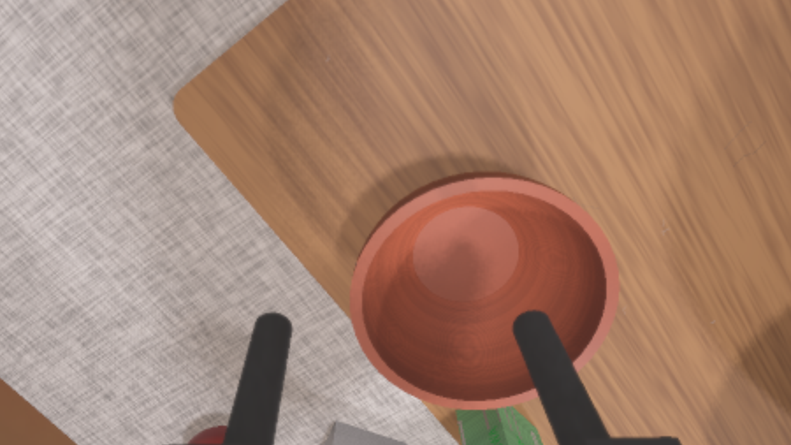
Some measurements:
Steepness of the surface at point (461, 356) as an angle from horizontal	61°
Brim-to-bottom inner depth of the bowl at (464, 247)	4.3 centimeters
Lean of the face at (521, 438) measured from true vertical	0°
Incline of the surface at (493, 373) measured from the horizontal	74°
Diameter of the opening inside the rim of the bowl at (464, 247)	9.7 centimeters
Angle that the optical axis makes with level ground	67°
